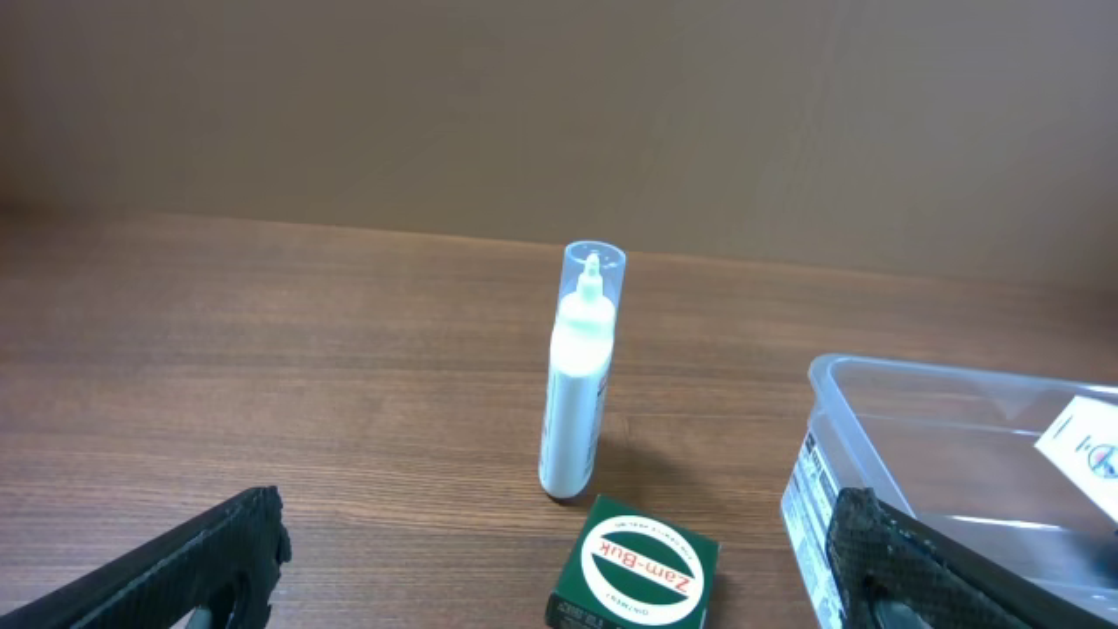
where is the small green Zam-Buk box located at (x=638, y=570) relative to the container located at (x=926, y=430) in camera left/right, up/down, forward/back terms?
Answer:
left: 16.5 cm / down: 5.3 cm / back: 5.1 cm
which way does the small spray bottle need to move to get to the container located at (x=926, y=430)? left or right?
Answer:
right
Is the small spray bottle less than 1 cm wide from edge to edge?
Answer:
nope
With respect to the small spray bottle, does the container located at (x=926, y=430) appear down or up in the frame?
Answer:
down
